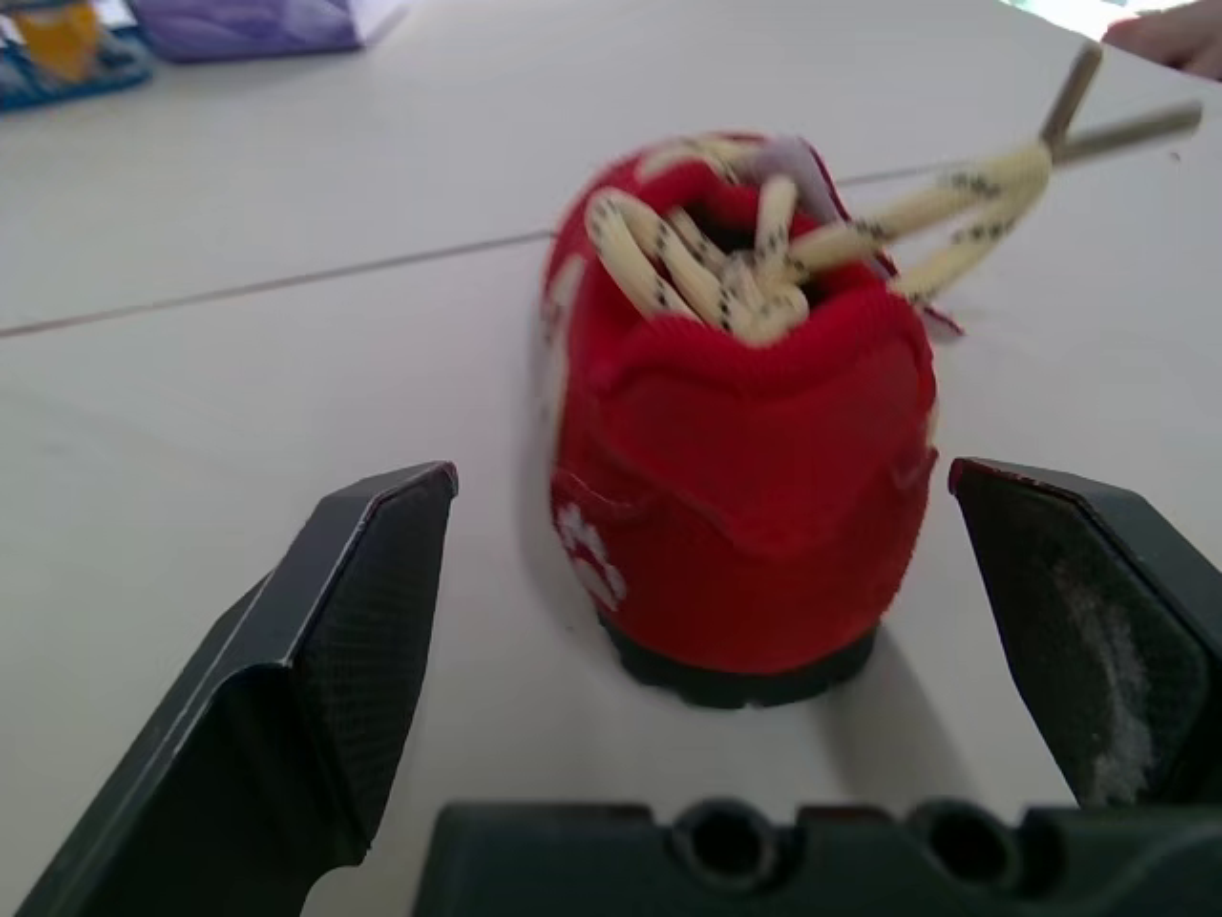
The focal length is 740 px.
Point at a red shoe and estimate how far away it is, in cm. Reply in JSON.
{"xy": [739, 488], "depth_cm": 8.5}
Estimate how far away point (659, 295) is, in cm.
9.4
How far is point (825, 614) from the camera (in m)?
0.101
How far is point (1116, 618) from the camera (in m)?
0.067
